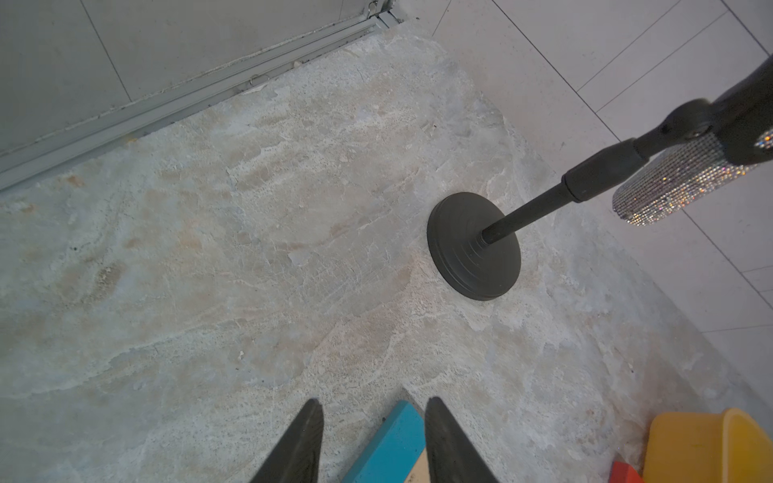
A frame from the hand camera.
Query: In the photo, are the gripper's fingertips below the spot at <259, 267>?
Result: yep
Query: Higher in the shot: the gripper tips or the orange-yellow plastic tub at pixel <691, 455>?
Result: the gripper tips
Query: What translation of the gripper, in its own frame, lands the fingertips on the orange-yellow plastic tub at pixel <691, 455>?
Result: right: 297 mm; down: 184 mm; forward: 83 mm
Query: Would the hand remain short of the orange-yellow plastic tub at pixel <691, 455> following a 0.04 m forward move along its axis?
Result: yep
